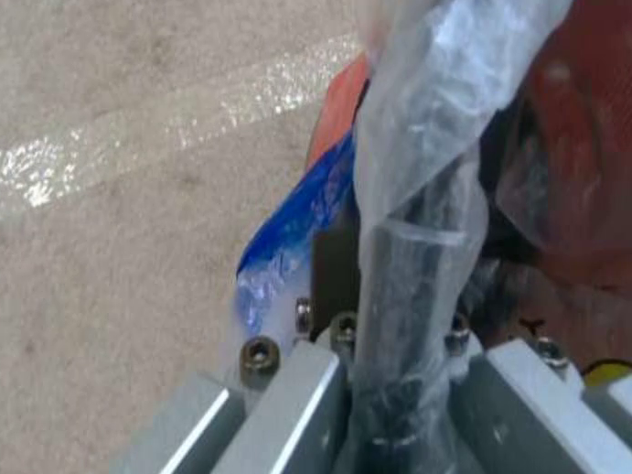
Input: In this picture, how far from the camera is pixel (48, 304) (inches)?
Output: 14.7 inches
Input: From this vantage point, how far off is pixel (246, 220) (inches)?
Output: 16.1 inches
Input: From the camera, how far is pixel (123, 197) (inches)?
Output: 15.3 inches
